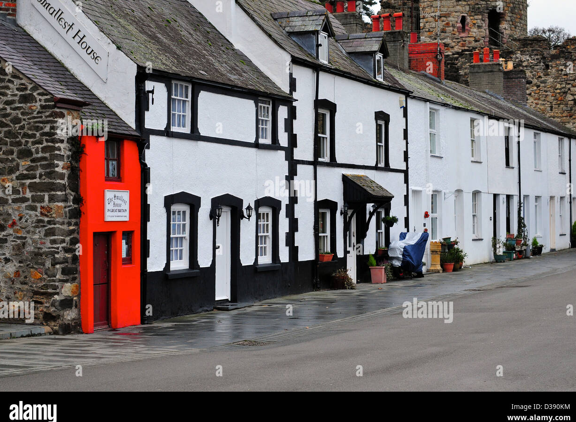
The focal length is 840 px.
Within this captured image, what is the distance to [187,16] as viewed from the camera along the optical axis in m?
23.2

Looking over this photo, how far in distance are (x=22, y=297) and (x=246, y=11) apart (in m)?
11.0

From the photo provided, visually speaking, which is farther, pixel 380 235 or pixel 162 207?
pixel 380 235

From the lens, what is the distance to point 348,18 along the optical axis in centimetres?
3337

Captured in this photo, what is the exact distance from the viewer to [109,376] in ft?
36.2

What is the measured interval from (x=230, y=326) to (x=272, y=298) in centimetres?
521

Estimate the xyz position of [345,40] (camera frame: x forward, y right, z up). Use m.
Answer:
(28.50, 1.95, 5.76)

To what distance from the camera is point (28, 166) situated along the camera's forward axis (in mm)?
16371

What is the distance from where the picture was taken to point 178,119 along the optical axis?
19.0 m

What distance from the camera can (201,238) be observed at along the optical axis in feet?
63.7

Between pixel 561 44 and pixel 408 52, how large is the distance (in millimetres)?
16624

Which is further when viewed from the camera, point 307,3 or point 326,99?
point 307,3

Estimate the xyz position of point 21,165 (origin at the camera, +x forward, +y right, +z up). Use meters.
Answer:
(16.46, -5.20, 0.90)

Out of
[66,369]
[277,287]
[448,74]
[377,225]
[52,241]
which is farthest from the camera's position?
[448,74]

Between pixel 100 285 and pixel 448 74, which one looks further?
pixel 448 74

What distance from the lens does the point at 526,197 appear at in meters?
40.6

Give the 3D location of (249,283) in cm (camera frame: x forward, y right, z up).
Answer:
(2117, -97, -182)

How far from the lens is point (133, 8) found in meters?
20.9

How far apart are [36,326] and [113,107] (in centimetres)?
485

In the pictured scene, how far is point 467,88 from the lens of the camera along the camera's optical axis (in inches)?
1589

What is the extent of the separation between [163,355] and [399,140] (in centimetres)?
1750

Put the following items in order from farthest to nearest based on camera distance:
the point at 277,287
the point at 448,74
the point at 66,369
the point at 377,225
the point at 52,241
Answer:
the point at 448,74 → the point at 377,225 → the point at 277,287 → the point at 52,241 → the point at 66,369
